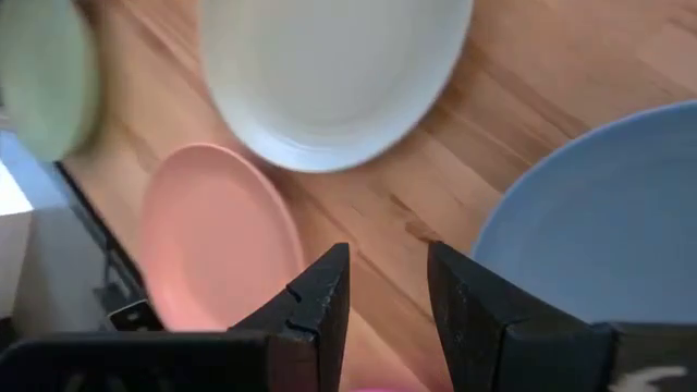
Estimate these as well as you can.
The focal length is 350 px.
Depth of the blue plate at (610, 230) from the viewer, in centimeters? 17.9 centimeters.
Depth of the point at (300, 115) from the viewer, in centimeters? 25.5 centimeters.
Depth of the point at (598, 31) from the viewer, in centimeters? 17.1 centimeters.
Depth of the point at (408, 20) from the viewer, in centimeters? 20.9 centimeters.
